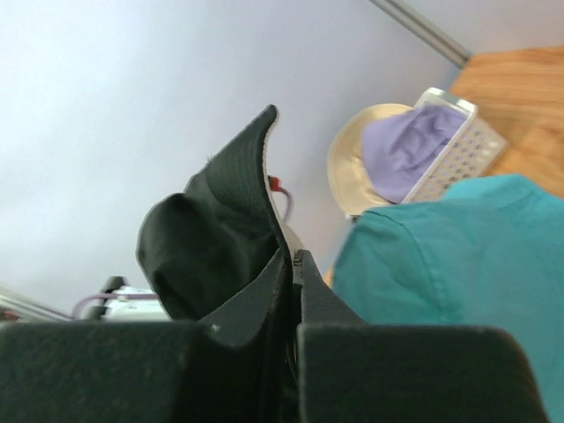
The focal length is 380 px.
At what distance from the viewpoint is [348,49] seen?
2.651 ft

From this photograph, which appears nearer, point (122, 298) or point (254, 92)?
point (122, 298)

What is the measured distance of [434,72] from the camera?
0.83m

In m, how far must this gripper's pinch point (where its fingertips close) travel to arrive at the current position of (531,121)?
0.54

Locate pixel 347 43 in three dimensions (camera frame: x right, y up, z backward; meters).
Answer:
(0.143, 0.362, -0.803)

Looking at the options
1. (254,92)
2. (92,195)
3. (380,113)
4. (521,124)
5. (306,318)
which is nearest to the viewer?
(306,318)

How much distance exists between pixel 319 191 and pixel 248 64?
32.7cm

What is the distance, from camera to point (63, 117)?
2.754 ft

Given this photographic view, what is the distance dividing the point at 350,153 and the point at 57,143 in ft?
2.08

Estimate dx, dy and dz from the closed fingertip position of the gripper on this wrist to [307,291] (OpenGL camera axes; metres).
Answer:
(0.001, -0.002, 0.051)

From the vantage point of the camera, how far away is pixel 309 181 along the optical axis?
2.975 feet

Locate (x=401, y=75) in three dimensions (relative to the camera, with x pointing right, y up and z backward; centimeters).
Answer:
(26.9, 30.6, -82.9)

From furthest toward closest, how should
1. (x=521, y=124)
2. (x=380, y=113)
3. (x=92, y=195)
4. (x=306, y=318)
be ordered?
(x=92, y=195), (x=380, y=113), (x=521, y=124), (x=306, y=318)

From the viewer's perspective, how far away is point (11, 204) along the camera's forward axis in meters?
0.90

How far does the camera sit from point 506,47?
0.66 metres

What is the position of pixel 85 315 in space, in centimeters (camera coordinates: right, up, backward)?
(-28.5, -15.2, -57.1)

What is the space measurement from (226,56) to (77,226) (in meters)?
0.53

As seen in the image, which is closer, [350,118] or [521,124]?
[521,124]

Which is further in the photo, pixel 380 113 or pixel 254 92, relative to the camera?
pixel 254 92

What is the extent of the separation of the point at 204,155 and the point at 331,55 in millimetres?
360

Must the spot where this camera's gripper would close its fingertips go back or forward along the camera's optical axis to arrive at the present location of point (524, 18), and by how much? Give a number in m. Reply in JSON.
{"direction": "forward", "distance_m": 0.384}

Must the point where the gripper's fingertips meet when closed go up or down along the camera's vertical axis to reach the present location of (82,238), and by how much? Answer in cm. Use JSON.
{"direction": "down", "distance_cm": 4.5}

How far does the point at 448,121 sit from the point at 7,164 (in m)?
0.93

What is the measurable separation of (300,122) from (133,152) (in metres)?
0.38

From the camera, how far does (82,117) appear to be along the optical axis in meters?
0.84

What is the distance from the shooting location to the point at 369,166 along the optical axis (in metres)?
0.75

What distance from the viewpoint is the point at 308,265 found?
0.399 ft
